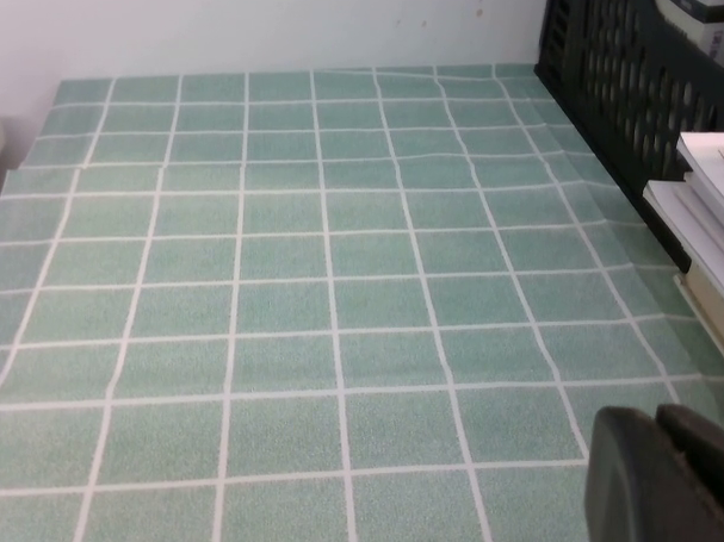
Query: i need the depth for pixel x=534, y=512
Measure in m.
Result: About 0.278 m.
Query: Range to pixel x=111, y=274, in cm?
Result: Roughly 38.4 cm.
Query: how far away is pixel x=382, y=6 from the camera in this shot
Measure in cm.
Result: 56.3 cm, roughly.
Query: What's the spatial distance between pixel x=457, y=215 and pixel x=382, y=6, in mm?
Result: Estimated: 217 mm.
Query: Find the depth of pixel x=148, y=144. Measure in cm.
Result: Depth: 49.0 cm.
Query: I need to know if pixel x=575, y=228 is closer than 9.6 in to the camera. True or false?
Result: false
